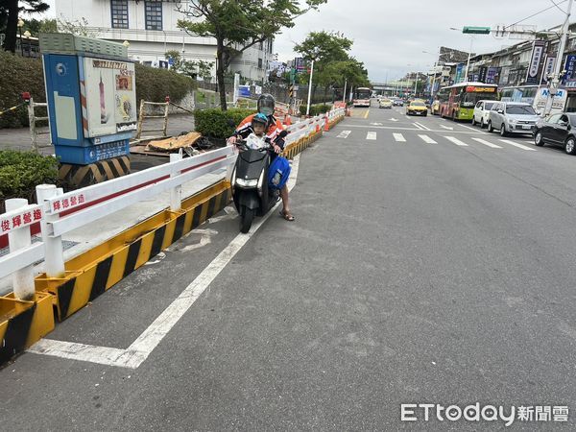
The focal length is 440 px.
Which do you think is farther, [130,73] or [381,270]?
[130,73]

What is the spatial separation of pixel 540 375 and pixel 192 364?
238 cm

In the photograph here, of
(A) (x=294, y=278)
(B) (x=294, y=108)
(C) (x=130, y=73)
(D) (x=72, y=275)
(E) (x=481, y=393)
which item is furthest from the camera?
(B) (x=294, y=108)

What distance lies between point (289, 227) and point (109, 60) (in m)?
3.93

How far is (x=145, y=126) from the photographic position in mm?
16594

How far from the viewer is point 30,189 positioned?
16.5 ft

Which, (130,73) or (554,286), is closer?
(554,286)

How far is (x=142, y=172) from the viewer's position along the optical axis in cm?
459

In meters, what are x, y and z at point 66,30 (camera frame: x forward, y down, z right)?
(40.38, -17.19, -20.48)

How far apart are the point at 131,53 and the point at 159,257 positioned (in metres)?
62.6

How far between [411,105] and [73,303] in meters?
45.8

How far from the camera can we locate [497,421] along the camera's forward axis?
2572mm

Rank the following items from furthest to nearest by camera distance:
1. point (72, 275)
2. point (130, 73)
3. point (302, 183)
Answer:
point (302, 183), point (130, 73), point (72, 275)

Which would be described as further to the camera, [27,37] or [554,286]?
[27,37]

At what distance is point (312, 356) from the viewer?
3.08m

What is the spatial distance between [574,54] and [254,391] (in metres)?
52.9

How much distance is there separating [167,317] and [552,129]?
62.4 ft

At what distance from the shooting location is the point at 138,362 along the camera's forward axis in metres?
2.93

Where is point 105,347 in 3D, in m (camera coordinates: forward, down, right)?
(3.08, 0.93, -1.29)

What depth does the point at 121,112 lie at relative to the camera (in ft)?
24.0

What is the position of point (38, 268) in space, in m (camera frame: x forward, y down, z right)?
(4.06, 0.49, -2.32)

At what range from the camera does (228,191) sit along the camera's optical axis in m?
6.86

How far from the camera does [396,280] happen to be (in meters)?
4.43
